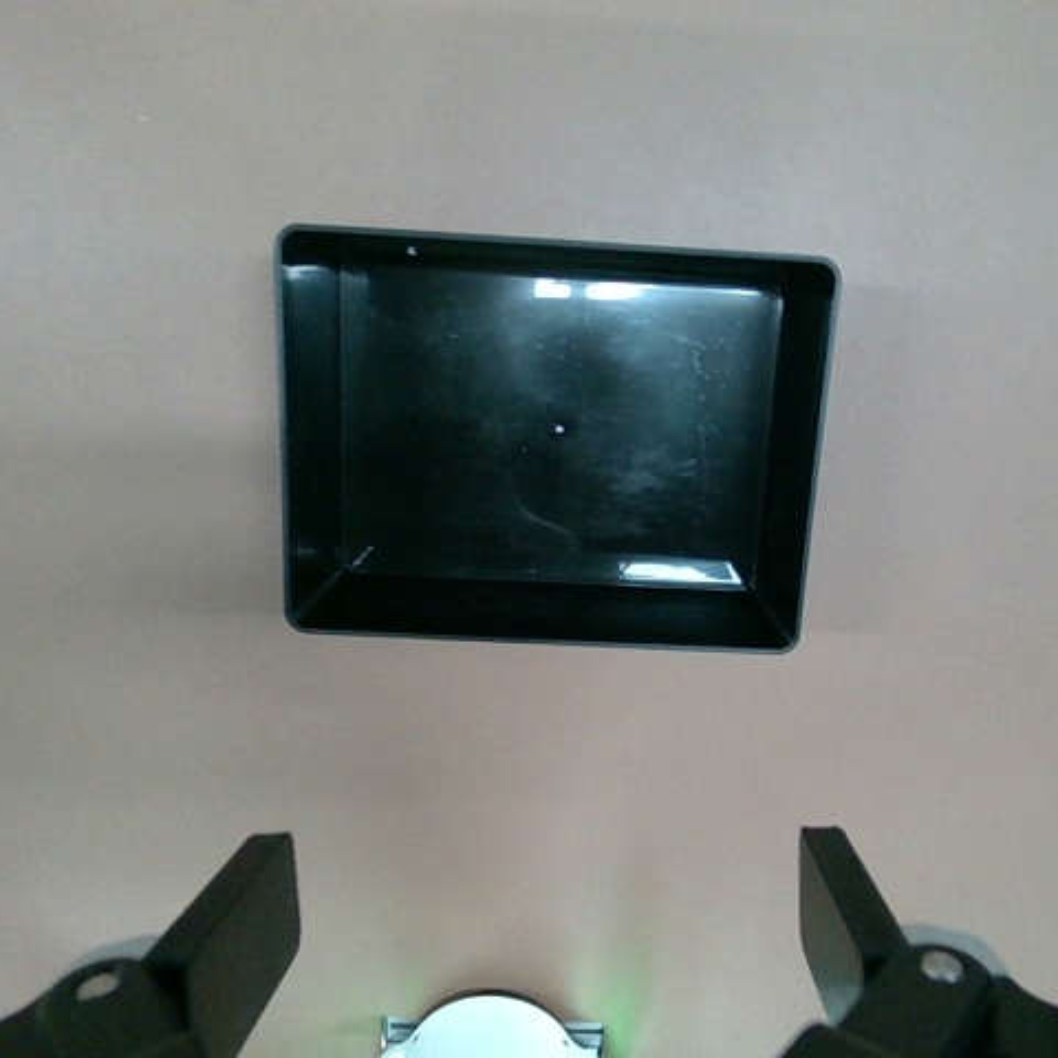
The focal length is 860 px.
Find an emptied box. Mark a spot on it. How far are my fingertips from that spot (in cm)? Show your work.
Where the fingertips would meet: pixel (548, 843), depth: about 16.4 cm
Emptied box: pixel (552, 441), depth: about 60.5 cm
Forward = object depth - fingertip depth = 60.5 - 16.4 = 44.1 cm
Right of the fingertips: about -2.7 cm
Down from the fingertips: about -12.4 cm
Straight-line distance = sqrt(forward^2 + right^2 + down^2) = sqrt(44.1^2 + (-2.7)^2 + (-12.4)^2) = 45.9 cm
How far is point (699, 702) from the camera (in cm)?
65.4
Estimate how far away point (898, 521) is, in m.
0.623
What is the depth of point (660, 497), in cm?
61.6
